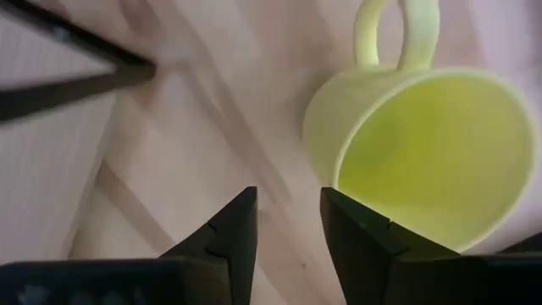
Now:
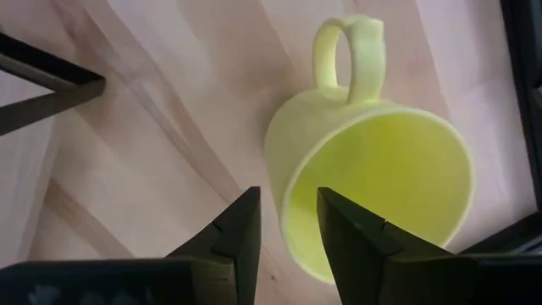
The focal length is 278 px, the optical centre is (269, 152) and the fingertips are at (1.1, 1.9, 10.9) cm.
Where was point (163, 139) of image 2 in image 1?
[208, 124]
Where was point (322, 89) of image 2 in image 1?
[363, 66]
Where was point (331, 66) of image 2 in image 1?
[373, 42]
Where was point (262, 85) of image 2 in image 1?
[302, 66]
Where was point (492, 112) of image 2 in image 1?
out of view
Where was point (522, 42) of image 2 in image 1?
out of view
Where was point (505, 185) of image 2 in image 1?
out of view
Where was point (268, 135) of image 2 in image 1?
[309, 117]
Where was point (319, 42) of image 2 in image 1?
[363, 14]
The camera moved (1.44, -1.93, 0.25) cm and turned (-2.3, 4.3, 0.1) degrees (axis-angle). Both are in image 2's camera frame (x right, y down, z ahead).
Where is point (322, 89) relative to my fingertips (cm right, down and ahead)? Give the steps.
In image 1: (363, 66)
Lens distortion: small
Without the rotation = (363, 66) rotated by (2.3, -4.3, -0.1) degrees = (341, 56)
Parallax in y = 56 - 89 = -33 px
Pixels from centre = 56 - 152 = -96 px
Depth = (focal length × move down - pixels from centre × move ahead) / parallax = (278 × (-1.93) - (-96) × 0.25) / (-33) = (-536.54 - (-24)) / (-33) = -512.54 / (-33) = 15.5 cm
Right of the camera = (x - centre x) × depth / focal length = (322 - 269) × 15.5 / 278 = 3.0 cm
Down from the camera = (y - centre y) × depth / focal length = (89 - 152) × 15.5 / 278 = -3.5 cm
From the fingertips = (right, down, depth) - fingertips = (3.0, -3.5, 15.5) - (1.1, 1.9, 10.9) = (1.9, -5.4, 4.6) cm
Between the fingers? no
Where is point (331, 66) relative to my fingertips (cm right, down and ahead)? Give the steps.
In image 1: (373, 42)
Lens distortion: small
Without the rotation = (373, 42) rotated by (2.3, -4.3, -0.1) degrees = (351, 32)
Parallax in y = 32 - 66 = -34 px
Pixels from centre = 32 - 152 = -120 px
Depth = (focal length × move down - pixels from centre × move ahead) / parallax = (278 × (-1.93) - (-120) × 0.25) / (-34) = (-536.54 - (-30)) / (-34) = -506.54 / (-34) = 14.9 cm
Right of the camera = (x - centre x) × depth / focal length = (331 - 269) × 14.9 / 278 = 3.3 cm
Down from the camera = (y - centre y) × depth / focal length = (66 - 152) × 14.9 / 278 = -4.6 cm
From the fingertips = (right, down, depth) - fingertips = (3.3, -4.6, 14.9) - (1.1, 1.9, 10.9) = (2.2, -6.5, 4.0) cm
Between the fingers? no
